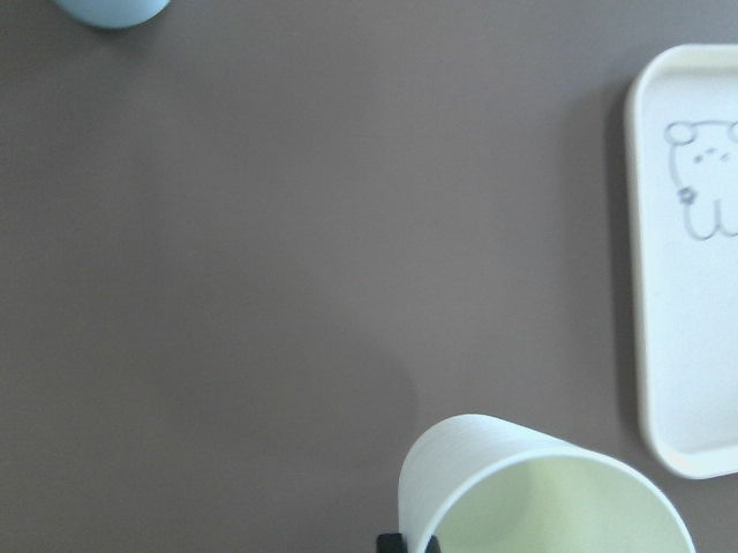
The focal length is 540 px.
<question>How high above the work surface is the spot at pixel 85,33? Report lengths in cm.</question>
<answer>about 0.0 cm</answer>
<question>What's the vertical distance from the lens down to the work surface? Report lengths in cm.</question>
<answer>about 25.4 cm</answer>
